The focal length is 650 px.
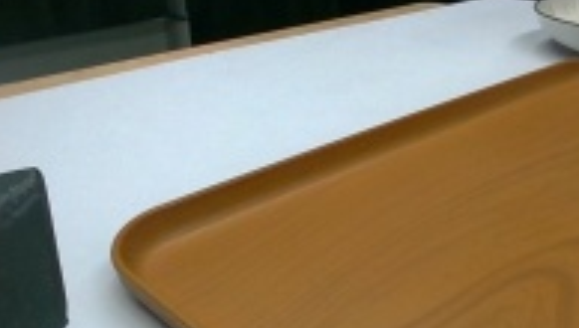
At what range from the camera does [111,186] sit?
0.309 m

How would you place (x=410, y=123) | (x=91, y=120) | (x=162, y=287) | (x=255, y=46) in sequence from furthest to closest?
(x=255, y=46), (x=91, y=120), (x=410, y=123), (x=162, y=287)

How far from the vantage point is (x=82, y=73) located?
54.3 cm

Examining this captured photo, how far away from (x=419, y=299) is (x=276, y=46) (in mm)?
373

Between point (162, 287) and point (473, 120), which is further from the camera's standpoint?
point (473, 120)

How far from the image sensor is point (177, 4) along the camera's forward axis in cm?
182.2

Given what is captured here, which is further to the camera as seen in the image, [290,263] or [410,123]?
[410,123]

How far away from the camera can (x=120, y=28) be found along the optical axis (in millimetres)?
1821

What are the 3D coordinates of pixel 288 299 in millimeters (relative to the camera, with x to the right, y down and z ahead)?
(0, 46, 216)

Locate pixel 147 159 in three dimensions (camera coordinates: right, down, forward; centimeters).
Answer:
(-7.2, -0.2, 33.8)

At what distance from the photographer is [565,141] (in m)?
0.339

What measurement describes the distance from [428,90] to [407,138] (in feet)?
0.351

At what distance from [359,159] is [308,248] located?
0.084 m

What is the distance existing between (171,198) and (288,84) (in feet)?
0.575

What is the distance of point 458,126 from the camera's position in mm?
360

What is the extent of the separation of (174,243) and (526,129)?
0.693 ft

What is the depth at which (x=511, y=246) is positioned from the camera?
9.58 inches

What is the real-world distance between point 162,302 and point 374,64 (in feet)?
1.105

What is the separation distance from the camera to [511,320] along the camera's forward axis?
0.659 feet

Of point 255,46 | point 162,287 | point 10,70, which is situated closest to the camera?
point 162,287

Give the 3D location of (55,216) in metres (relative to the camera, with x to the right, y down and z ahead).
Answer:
(-0.100, 0.023, 0.285)

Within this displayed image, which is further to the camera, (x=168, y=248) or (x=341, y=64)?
(x=341, y=64)

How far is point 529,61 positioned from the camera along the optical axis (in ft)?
1.635
